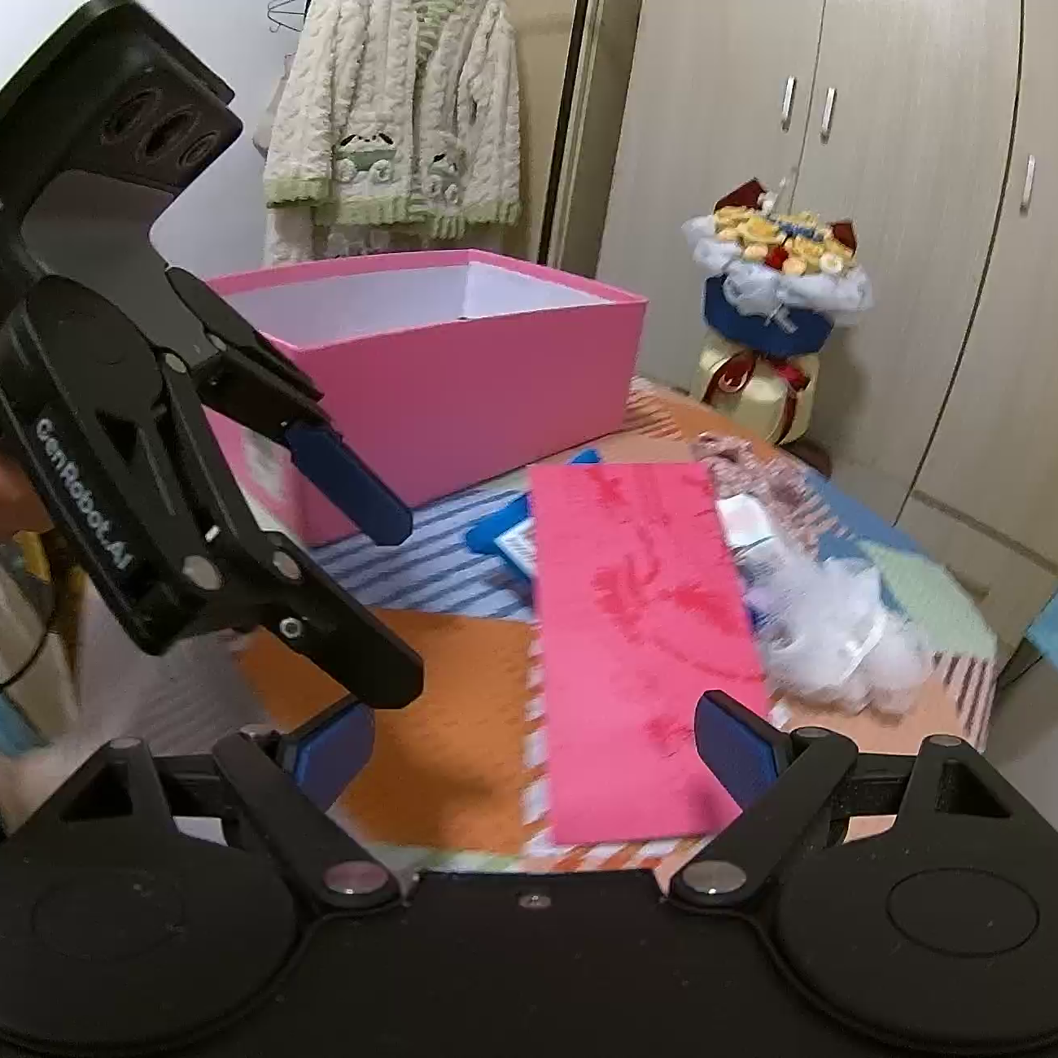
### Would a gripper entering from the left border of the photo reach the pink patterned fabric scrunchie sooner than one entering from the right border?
no

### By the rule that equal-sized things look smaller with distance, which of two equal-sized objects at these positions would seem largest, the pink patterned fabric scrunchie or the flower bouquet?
the pink patterned fabric scrunchie

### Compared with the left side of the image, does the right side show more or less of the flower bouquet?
more

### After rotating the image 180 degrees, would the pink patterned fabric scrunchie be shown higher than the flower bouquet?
yes

